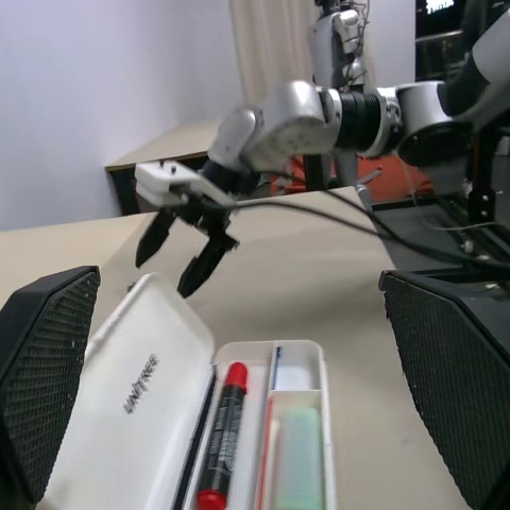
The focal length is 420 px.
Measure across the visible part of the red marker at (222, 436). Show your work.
Actual size ~ 1.7 cm
Edges: (211, 434), (237, 439)
Apparent size = sqrt((237 - 211)**2 + (439 - 434)**2) = 26 px
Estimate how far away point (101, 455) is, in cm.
20.9
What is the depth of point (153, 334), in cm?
28.3
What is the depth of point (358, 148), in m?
0.386
